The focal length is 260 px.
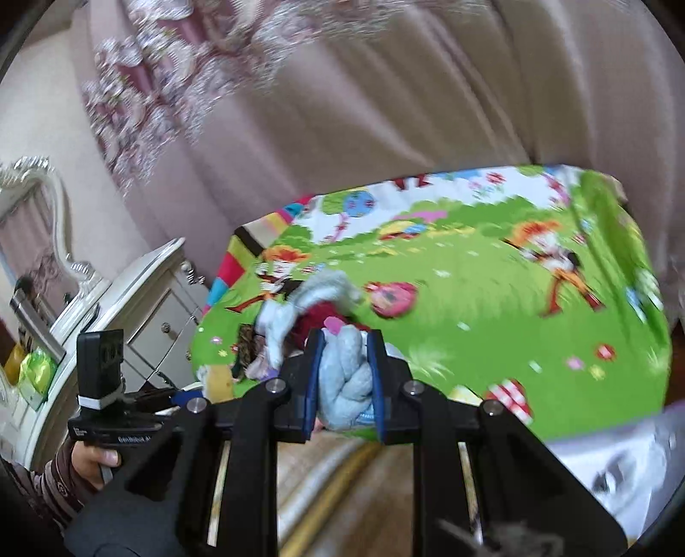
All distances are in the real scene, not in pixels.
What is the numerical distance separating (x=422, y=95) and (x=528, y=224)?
0.361m

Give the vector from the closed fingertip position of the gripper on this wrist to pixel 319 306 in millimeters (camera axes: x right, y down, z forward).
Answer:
(-34, 13, 191)

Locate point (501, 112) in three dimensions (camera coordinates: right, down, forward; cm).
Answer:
(35.7, -35.3, 45.0)

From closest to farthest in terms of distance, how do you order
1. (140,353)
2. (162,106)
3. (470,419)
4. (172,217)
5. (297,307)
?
(470,419) < (297,307) < (140,353) < (162,106) < (172,217)

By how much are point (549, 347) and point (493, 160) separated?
50.3 cm

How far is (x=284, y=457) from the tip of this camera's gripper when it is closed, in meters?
0.179

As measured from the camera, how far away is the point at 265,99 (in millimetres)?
569

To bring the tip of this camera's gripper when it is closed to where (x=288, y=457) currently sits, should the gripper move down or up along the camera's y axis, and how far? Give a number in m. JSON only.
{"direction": "down", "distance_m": 0.150}

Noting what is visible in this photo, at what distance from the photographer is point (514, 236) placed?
1.414ft

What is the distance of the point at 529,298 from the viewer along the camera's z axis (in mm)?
311

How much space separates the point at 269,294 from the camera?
0.589m

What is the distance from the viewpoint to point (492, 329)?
304 mm

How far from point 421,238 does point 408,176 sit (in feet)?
0.751

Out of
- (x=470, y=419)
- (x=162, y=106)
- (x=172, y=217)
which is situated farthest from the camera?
(x=172, y=217)

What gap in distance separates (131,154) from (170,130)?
157 millimetres

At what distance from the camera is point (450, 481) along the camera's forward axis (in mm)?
41

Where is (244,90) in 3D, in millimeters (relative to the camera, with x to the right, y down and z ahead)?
(-271, -472, 555)

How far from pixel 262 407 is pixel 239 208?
806 mm

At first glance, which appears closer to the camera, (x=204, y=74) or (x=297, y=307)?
(x=297, y=307)

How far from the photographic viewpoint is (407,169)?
662mm

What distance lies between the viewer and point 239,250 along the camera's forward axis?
617 mm

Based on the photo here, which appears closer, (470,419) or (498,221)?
(470,419)

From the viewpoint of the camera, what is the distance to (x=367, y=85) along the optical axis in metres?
0.502

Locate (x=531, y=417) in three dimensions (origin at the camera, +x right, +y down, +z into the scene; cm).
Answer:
(19.5, 15.8, 19.1)

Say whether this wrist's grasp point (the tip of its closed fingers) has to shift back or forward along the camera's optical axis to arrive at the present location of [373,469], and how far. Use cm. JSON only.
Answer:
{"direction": "forward", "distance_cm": 5.2}

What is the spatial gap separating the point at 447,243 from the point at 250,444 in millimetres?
508

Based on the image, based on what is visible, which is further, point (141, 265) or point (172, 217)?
point (172, 217)
